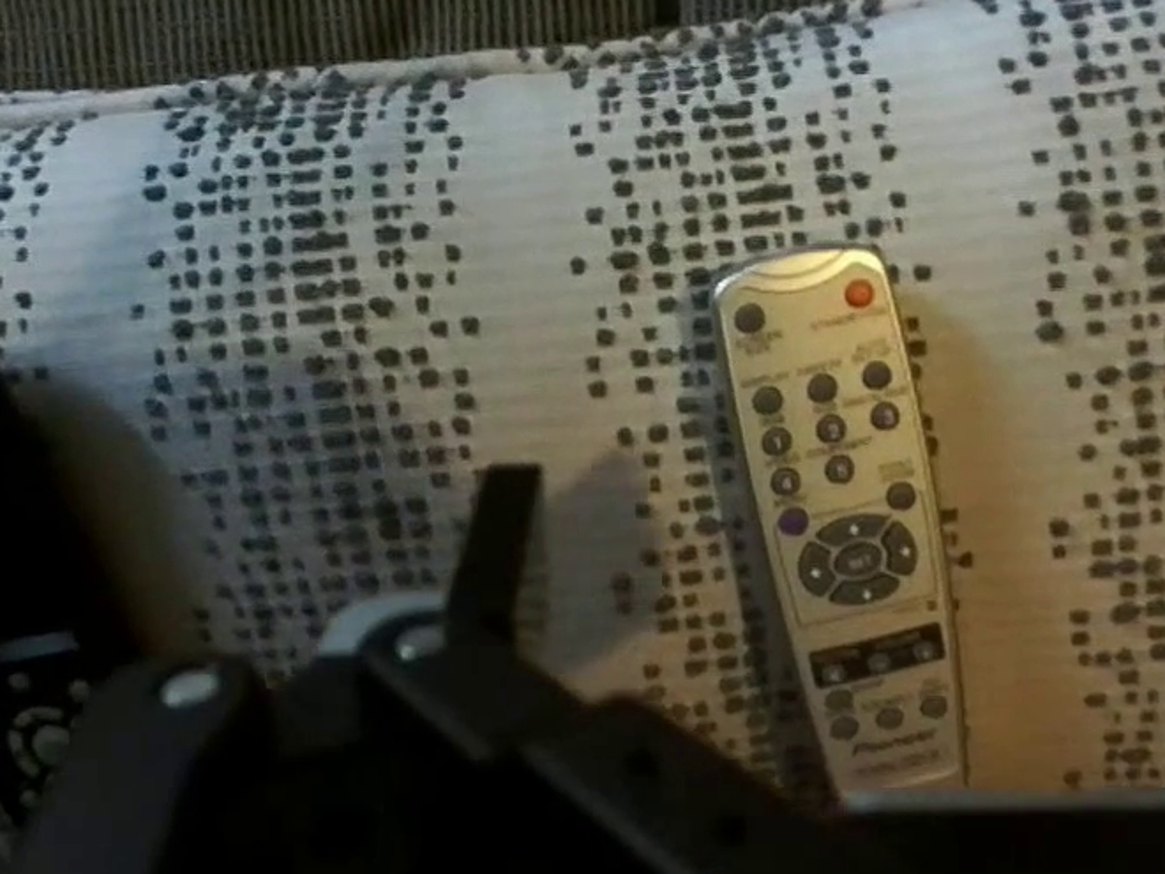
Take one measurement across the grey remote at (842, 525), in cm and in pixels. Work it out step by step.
Actual size ~ 4.5 cm
Edge pixels: (764, 541), (937, 506)
Apparent size = sqrt((937 - 764)**2 + (541 - 506)**2) = 177 px
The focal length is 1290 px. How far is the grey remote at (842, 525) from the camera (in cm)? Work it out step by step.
Distance from the camera = focal length * actual size / apparent size = 1290 * 4.5 / 177 = 32.8 cm
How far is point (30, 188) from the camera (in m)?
0.37
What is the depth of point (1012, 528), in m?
0.35
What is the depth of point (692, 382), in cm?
34.0
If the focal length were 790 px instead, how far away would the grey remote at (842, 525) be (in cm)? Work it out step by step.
Distance from the camera = focal length * actual size / apparent size = 790 * 4.5 / 177 = 20.1 cm
